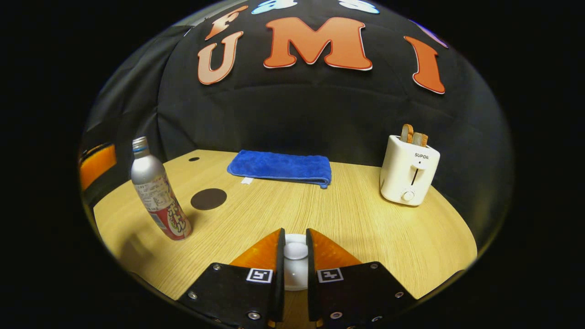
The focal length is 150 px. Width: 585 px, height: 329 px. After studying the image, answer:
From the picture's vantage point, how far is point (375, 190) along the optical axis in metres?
0.343

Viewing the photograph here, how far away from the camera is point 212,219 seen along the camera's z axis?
22.8cm

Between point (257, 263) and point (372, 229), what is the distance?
21.9cm

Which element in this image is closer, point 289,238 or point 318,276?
point 318,276

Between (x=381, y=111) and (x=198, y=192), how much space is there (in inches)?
23.19

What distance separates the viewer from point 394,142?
27.8 cm

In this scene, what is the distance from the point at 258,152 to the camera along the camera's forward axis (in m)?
0.524

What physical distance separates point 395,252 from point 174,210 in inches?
13.36

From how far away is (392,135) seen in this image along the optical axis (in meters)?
0.394

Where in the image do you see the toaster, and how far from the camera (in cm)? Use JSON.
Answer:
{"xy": [408, 172], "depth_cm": 23.7}

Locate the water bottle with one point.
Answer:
(155,192)

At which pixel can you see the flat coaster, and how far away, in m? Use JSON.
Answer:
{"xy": [208, 199], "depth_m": 0.283}

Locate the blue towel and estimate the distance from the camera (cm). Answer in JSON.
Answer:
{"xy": [281, 167], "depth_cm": 44.4}

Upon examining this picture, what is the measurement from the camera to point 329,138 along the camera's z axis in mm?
472

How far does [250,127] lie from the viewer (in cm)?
52.8

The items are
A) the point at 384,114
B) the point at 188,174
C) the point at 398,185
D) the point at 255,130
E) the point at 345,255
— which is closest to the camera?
the point at 345,255

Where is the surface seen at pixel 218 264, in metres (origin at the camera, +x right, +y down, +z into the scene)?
(-0.049, 0.071, 0.065)

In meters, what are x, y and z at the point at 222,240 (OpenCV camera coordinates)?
(-0.112, 0.127, 0.184)

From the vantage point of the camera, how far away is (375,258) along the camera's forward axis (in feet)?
0.489

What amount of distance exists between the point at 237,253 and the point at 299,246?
0.112 meters

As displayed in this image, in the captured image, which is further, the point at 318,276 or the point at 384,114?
the point at 384,114
